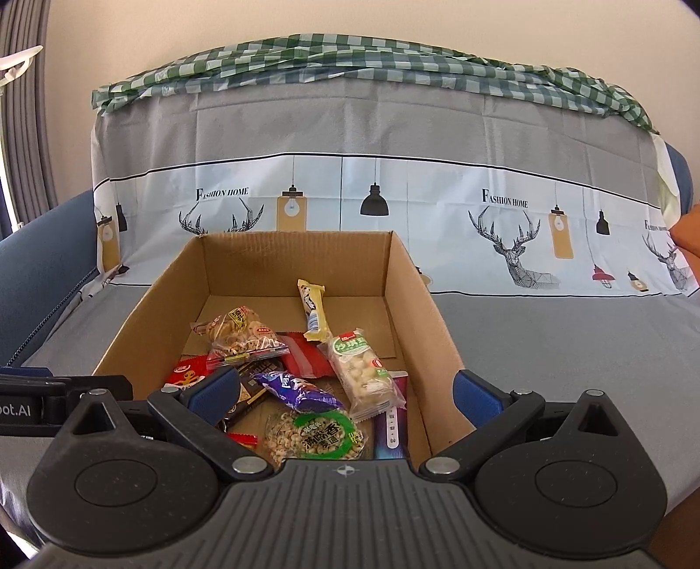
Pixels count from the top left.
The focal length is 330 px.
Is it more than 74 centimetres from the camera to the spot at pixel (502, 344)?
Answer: No.
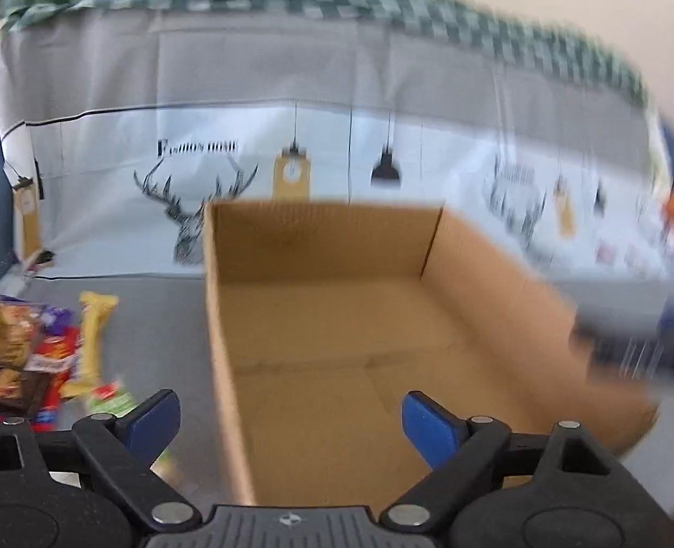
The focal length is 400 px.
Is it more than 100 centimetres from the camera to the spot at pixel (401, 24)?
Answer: No.
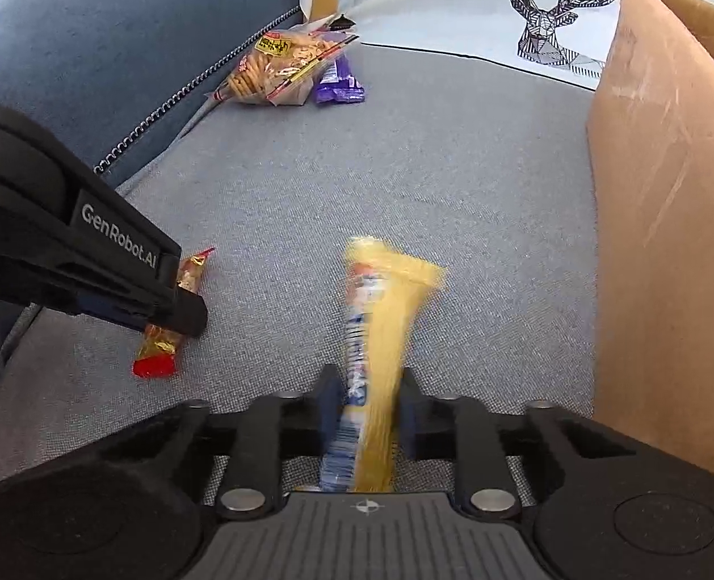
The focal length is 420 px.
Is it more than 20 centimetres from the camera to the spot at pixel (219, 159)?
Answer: Yes.
